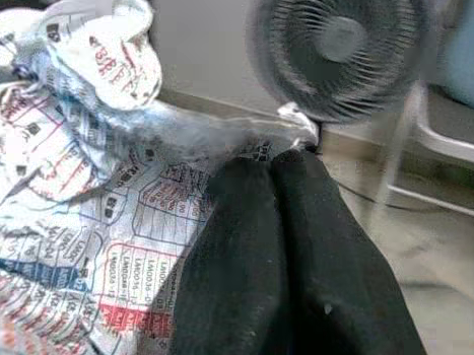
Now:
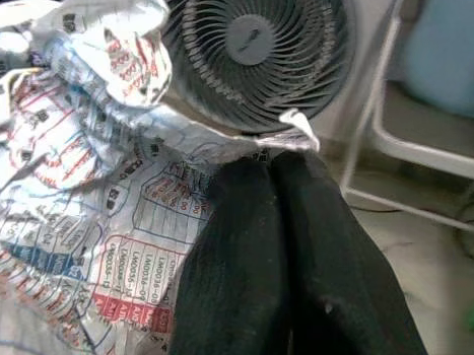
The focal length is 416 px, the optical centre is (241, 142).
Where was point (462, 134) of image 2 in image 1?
out of view
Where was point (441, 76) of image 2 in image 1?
out of view
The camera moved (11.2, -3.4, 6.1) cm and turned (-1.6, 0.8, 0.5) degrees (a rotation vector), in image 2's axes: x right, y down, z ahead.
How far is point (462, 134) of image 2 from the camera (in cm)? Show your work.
In image 1: out of view, so can't triangulate
Estimated depth ≈ 86.6 cm
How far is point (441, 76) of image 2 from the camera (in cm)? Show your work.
In image 1: out of view, so can't triangulate
Estimated depth ≈ 94.3 cm
